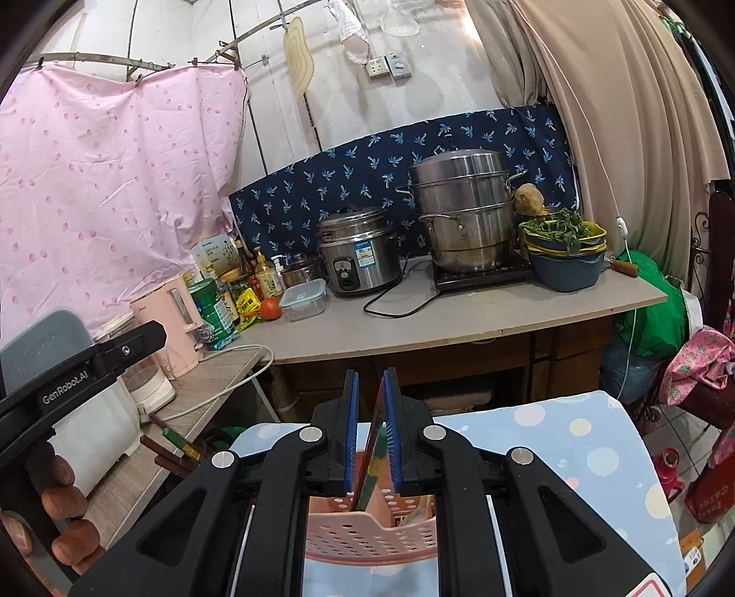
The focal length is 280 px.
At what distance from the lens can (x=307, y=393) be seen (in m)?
0.869

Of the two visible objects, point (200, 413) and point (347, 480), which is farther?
point (200, 413)

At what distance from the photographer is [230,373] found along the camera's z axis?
1.961ft

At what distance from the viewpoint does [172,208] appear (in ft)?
2.792

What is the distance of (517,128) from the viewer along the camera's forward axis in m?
0.803

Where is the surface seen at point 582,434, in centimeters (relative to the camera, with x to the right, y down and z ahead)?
(29.3, 17.4, 28.2)

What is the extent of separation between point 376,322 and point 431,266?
0.420m

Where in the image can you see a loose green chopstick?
(374, 455)

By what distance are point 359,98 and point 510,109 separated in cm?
62.0

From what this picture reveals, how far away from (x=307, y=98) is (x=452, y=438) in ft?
4.506

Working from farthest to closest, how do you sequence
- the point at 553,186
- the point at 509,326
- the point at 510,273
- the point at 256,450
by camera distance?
the point at 553,186, the point at 510,273, the point at 509,326, the point at 256,450

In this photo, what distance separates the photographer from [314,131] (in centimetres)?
106.0

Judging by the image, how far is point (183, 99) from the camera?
728 mm

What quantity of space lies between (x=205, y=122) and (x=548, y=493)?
1.393m

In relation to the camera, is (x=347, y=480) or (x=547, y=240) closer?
(x=347, y=480)

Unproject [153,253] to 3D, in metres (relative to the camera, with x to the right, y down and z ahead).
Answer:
(-0.723, -0.185, 0.740)

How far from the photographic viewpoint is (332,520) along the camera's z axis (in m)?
0.174

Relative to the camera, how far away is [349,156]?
38.79 inches
